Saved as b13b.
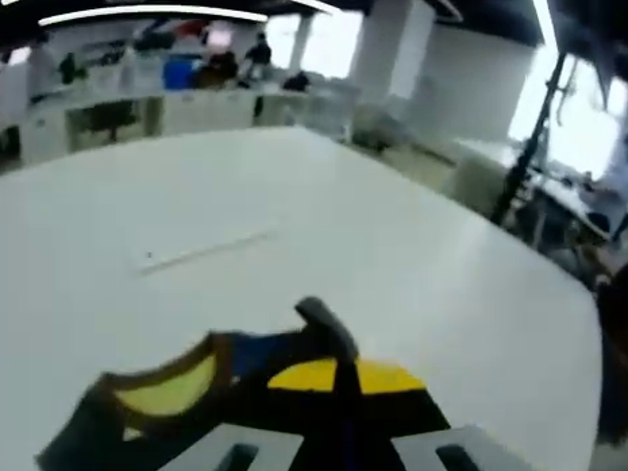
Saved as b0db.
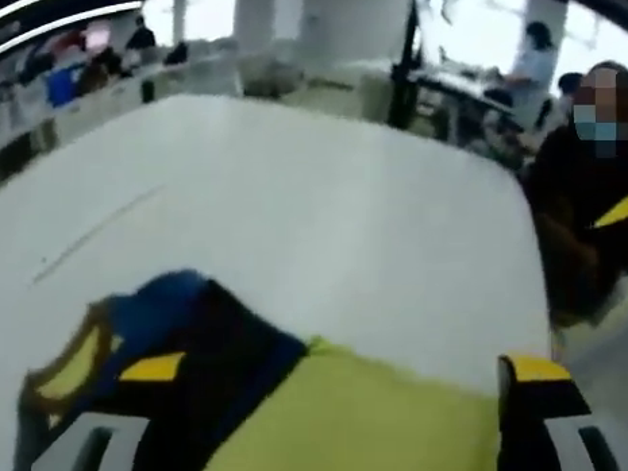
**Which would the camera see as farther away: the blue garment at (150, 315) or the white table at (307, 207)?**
white table

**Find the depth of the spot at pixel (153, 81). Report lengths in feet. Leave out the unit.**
6.3

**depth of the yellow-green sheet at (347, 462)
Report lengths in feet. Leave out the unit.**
0.5

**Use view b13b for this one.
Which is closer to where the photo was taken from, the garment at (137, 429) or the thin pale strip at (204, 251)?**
garment

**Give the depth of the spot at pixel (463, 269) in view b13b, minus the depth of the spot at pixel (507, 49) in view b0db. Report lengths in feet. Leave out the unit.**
-5.3

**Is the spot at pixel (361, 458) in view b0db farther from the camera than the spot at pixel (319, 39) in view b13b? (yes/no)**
no

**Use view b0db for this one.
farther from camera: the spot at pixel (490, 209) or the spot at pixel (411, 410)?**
spot at pixel (490, 209)

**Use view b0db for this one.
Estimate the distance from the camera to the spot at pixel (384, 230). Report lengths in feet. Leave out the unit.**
1.1

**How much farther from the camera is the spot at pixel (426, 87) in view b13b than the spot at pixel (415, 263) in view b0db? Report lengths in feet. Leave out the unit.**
12.5

